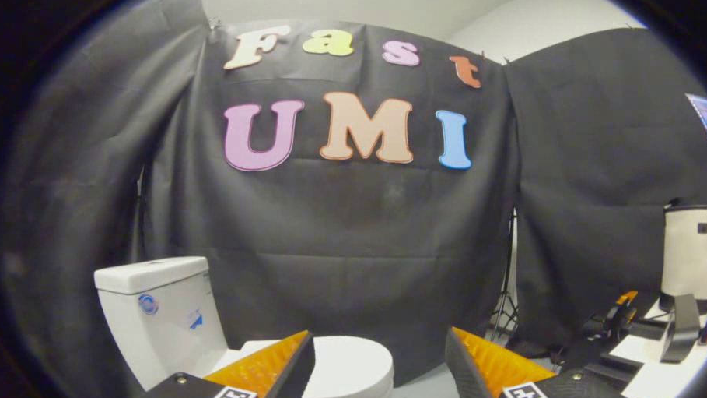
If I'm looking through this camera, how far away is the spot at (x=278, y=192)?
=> About 921 mm.
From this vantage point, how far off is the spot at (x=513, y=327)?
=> About 923 mm.
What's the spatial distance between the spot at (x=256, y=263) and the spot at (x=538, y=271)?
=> About 1204 mm.
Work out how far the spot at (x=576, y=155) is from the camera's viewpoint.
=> About 793 mm.
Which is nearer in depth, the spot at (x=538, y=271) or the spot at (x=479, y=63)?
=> The spot at (x=538, y=271).
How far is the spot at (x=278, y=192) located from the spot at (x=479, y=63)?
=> About 1397 mm.
